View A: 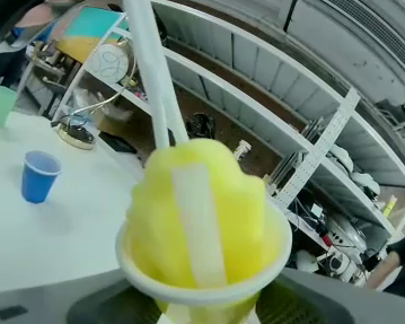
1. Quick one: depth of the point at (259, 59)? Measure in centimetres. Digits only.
127.7
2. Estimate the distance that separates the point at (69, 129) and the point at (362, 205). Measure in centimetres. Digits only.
179.8
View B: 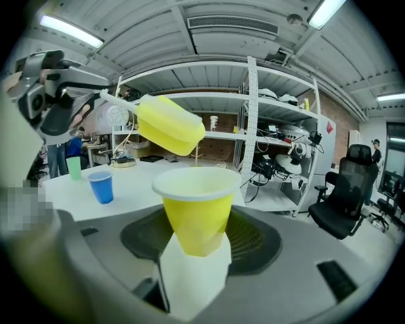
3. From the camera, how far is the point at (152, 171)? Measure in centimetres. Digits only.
47.7
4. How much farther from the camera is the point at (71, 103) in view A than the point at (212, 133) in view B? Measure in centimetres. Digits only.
49.0
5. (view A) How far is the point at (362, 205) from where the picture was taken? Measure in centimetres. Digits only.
96.1
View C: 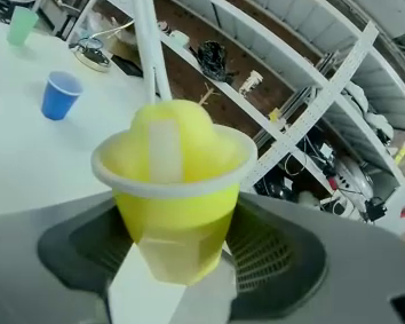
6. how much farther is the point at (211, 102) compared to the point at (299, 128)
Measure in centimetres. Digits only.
68.9
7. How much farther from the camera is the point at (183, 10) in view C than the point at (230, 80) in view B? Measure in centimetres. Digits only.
23.3
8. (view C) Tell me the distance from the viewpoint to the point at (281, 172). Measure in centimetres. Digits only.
132.7
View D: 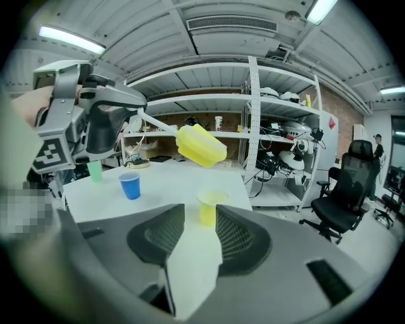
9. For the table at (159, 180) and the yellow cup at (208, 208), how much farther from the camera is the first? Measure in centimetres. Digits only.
24.6
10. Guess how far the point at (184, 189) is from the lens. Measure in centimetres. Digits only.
36.5
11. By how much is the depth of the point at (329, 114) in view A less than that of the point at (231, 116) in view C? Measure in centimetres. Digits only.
49.5
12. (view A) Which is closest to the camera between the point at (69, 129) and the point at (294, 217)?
point at (69, 129)
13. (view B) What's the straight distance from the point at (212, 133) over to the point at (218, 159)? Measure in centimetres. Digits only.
77.5
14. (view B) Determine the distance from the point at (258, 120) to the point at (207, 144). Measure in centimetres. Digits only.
97.3
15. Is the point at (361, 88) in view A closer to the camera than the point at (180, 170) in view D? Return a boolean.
False
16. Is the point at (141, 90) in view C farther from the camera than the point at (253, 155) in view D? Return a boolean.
True
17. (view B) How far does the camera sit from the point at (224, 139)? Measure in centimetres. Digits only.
160.2
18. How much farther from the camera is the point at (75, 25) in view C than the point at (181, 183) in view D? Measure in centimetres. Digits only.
63.8
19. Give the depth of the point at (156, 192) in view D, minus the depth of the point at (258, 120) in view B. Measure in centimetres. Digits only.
-107.6
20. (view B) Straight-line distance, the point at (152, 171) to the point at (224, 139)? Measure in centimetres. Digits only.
136.4
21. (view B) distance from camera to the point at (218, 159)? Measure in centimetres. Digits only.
167.7
